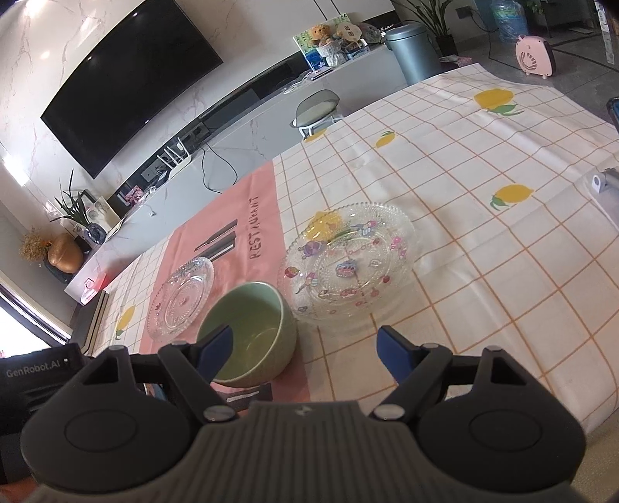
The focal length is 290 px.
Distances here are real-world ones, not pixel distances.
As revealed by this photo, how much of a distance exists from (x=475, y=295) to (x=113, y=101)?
78.33 inches

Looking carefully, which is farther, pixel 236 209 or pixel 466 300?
pixel 236 209

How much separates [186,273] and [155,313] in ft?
0.287

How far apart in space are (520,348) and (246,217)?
16.45 inches

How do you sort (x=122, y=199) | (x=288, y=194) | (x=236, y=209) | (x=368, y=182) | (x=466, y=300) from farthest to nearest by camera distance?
(x=122, y=199) > (x=236, y=209) > (x=288, y=194) > (x=368, y=182) > (x=466, y=300)

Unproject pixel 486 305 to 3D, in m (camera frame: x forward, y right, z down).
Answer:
(0.186, 0.136, 0.033)

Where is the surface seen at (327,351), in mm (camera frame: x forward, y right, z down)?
(236, 18, 76)

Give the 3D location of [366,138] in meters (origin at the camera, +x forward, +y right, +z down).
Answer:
(0.437, 0.099, -0.199)

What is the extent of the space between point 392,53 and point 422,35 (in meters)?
0.272

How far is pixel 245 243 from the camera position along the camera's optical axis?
0.412 meters

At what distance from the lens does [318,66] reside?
1.520 meters

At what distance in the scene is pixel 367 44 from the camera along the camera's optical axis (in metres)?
1.372

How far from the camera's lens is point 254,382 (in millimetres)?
209

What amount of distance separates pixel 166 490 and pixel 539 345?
0.215 meters

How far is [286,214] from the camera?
0.408m

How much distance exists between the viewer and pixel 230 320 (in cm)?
26.9

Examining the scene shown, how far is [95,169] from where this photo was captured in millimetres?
1527

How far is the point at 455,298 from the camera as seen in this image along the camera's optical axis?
0.204m

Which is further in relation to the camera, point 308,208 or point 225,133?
point 225,133

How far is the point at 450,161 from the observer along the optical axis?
0.302 m

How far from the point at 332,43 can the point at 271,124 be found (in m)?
0.629

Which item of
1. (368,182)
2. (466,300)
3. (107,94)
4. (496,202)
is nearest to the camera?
(466,300)

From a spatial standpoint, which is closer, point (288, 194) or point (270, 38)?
point (288, 194)
